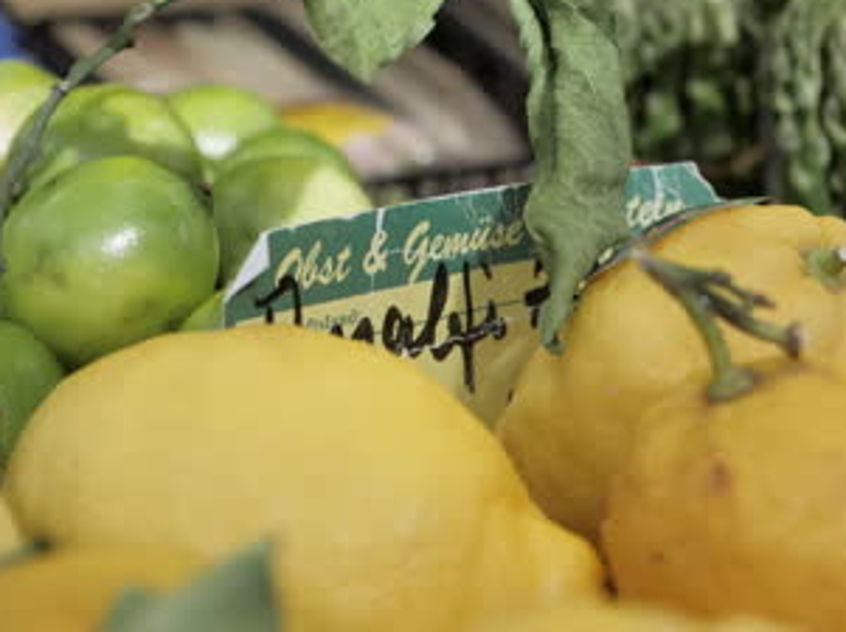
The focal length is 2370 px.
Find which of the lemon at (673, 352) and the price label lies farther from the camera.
price label

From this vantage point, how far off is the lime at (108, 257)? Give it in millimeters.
550

